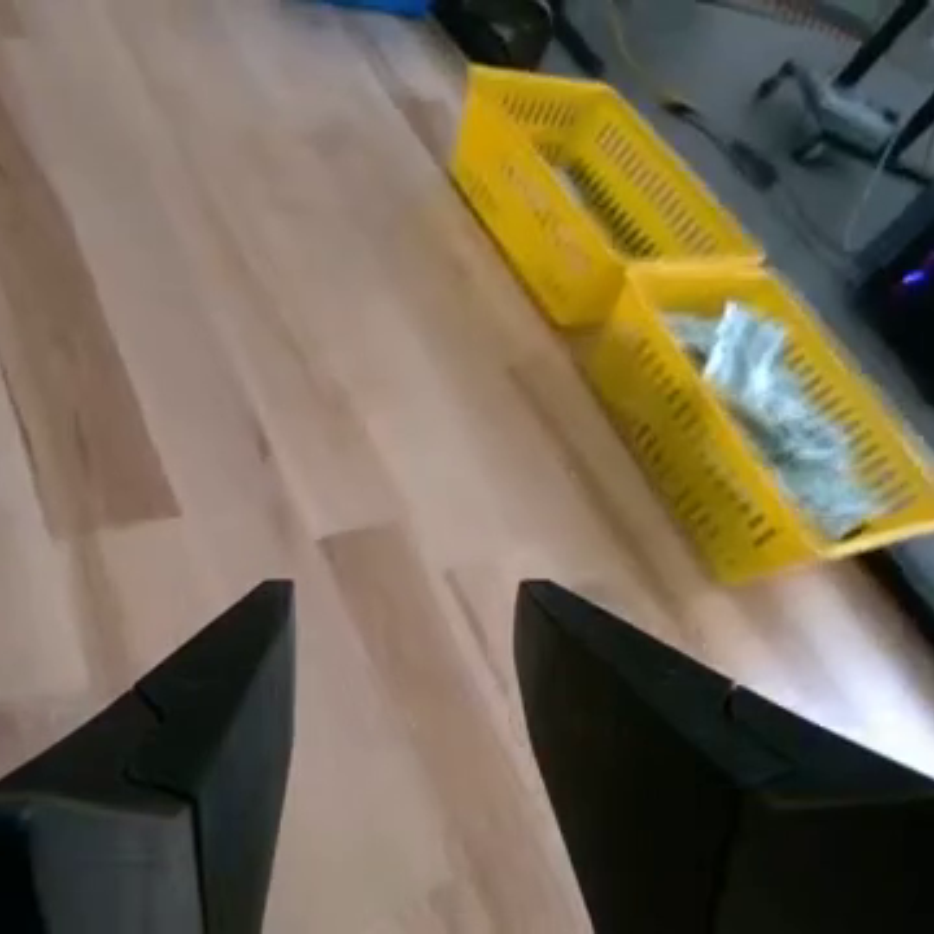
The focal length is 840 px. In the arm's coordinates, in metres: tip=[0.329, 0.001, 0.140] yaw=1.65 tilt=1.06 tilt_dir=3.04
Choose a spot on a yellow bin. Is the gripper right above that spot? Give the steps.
Yellow bin: pixel (732, 509)
Going straight down, the gripper lands at: (204, 880)
Gap right in the image: about 0.200 m
Gap up in the image: about 0.152 m
Image right, in the arm's axes = (cos(yaw), sin(yaw)) = (cos(1.65), sin(1.65)) = (-0.079, 0.997)
Image up, in the arm's axes = (-sin(yaw), cos(yaw)) = (-0.997, -0.079)
Move = gap right * image right + gap up * image up = 0.200 * (-0.079, 0.997) + 0.152 * (-0.997, -0.079) = (-0.167, 0.187) m
Goal = tip + move = (0.329, 0.001) + (-0.167, 0.187) = (0.162, 0.188) m
Length of the move = sqrt((-0.167)^2 + 0.187^2) = 0.251 m
Lined up (within 0.02 m)? 0.251 >= 0.02, so no
